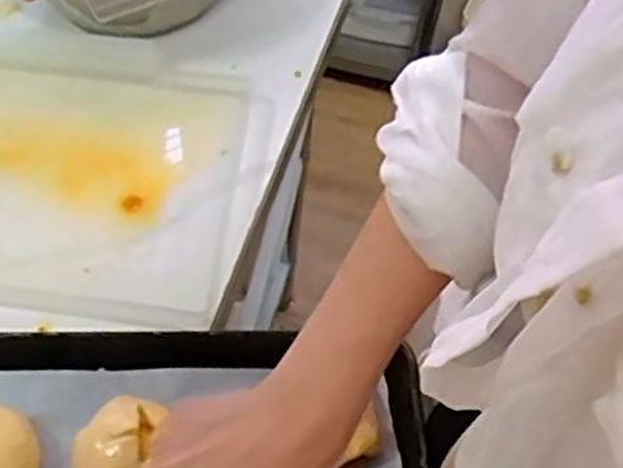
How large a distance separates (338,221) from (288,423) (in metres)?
1.334

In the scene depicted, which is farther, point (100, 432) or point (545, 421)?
point (100, 432)

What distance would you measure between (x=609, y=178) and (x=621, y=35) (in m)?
0.048

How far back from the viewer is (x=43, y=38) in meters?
0.748

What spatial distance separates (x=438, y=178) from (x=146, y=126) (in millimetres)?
396

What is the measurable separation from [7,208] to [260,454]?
14.33 inches

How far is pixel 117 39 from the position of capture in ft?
2.444

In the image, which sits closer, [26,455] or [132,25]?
[26,455]

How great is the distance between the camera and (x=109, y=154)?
26.84 inches

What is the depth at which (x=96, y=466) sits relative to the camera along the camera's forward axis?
1.634 ft

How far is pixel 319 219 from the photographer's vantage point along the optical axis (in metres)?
1.682

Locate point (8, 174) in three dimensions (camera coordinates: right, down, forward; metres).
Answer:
(-0.256, -0.050, 0.657)

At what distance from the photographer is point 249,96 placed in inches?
28.25

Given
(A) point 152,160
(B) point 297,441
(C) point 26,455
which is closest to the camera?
(B) point 297,441

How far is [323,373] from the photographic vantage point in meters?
0.382

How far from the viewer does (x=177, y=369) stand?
1.854 ft

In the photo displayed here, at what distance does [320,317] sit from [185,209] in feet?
0.938

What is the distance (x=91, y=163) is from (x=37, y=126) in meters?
0.066

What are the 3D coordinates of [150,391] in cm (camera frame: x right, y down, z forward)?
(-11.4, 11.0, 56.0)

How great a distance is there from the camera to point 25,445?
50.7 cm

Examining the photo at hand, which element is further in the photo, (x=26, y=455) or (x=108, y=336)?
(x=108, y=336)

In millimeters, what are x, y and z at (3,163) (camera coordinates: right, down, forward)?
(-263, -61, 663)

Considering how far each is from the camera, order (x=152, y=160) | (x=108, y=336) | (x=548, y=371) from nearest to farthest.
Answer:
(x=548, y=371) → (x=108, y=336) → (x=152, y=160)
